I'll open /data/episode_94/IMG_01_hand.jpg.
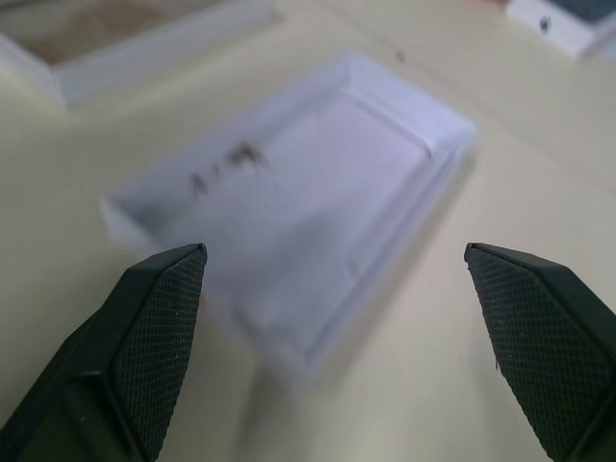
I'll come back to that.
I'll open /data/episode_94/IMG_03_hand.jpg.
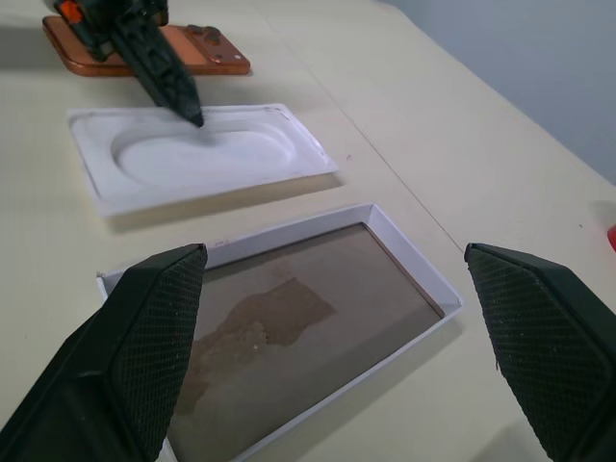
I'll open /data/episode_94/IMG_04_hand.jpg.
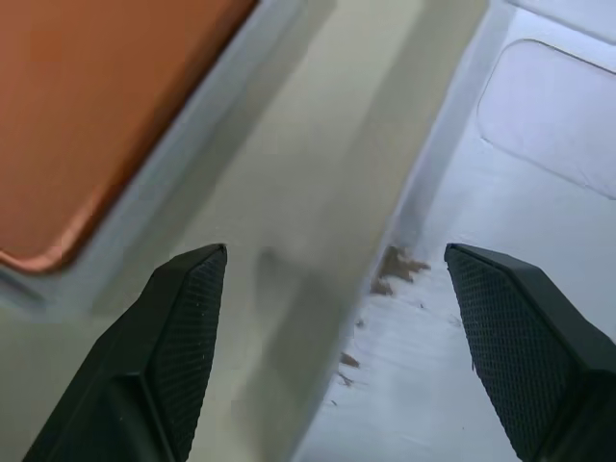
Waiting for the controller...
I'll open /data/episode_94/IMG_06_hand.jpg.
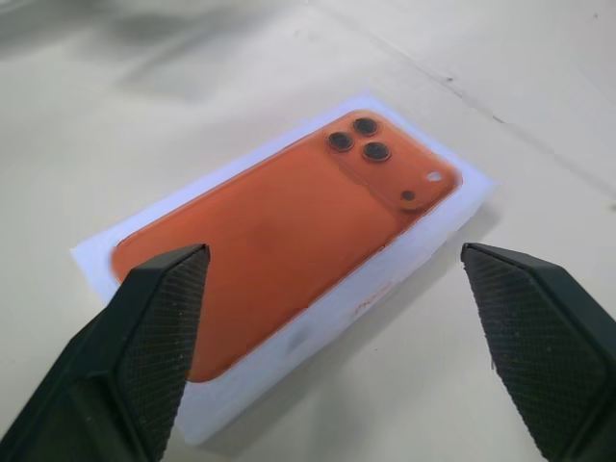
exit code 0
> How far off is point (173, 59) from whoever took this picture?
11.8 inches.
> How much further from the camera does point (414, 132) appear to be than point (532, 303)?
5.4 inches.
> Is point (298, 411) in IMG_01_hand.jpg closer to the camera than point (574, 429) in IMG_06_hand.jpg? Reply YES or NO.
NO.
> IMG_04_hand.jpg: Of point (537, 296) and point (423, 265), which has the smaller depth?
Point (537, 296).
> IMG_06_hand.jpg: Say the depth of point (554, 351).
2.6 inches.
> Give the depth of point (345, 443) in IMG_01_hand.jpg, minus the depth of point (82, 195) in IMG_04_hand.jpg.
1.6 inches.
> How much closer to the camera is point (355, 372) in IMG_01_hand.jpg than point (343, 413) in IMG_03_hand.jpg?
1.1 inches.
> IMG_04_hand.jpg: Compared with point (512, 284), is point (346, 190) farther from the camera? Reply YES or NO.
YES.
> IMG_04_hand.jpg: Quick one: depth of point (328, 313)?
5.0 inches.
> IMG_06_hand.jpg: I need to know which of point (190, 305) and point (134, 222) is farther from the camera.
Point (134, 222).
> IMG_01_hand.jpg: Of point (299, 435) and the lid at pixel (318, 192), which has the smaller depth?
Point (299, 435).
